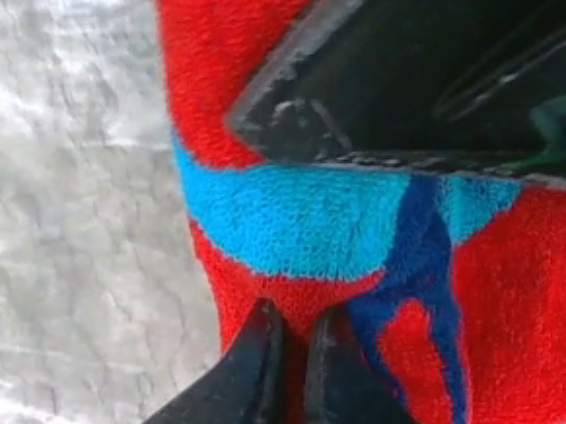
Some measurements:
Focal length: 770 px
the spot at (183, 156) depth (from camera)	13 cm
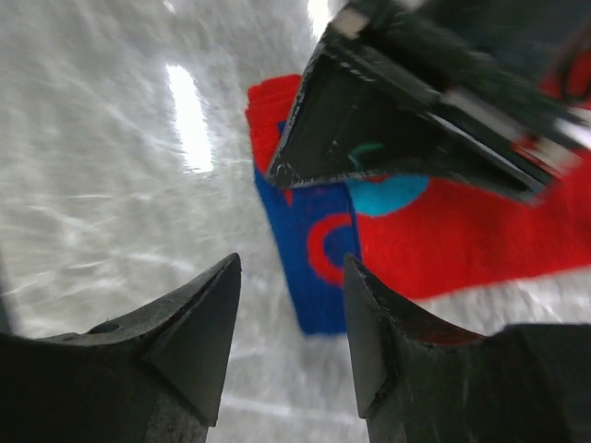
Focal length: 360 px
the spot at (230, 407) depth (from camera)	23 cm
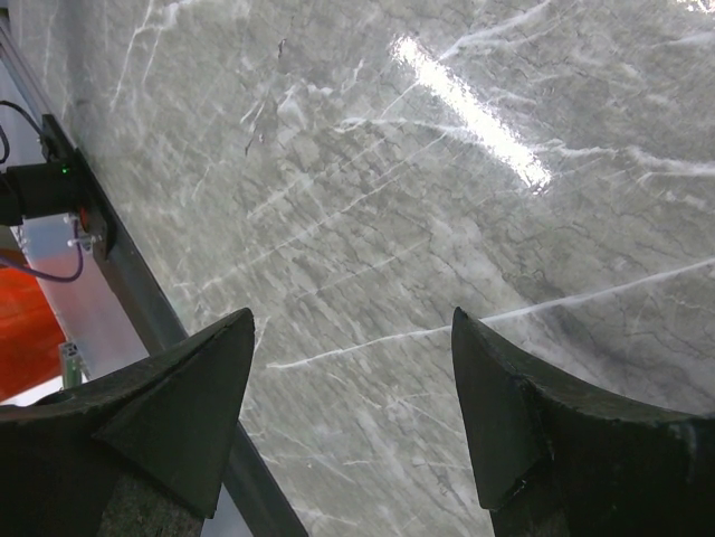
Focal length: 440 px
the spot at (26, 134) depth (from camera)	67 cm
